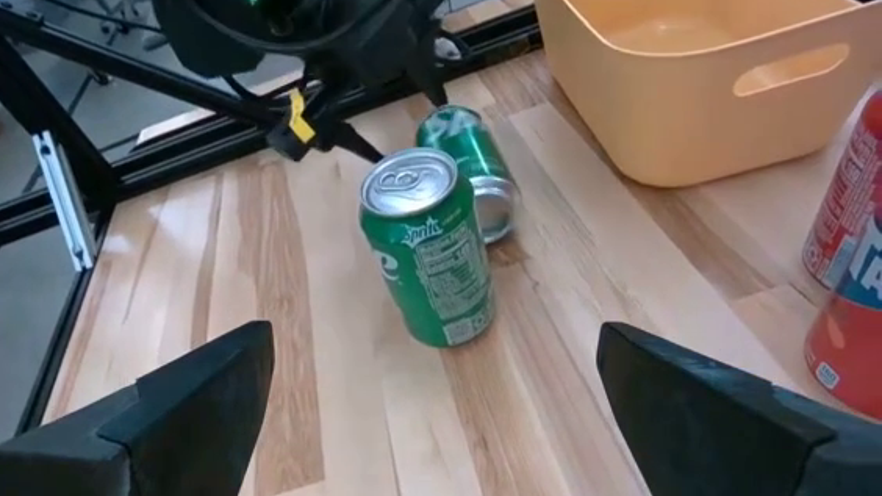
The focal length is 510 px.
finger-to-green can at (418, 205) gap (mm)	157
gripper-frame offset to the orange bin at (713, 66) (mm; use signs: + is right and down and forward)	[+173, -57, +213]
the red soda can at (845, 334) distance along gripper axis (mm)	109
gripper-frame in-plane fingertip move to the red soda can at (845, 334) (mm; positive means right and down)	[+197, +57]
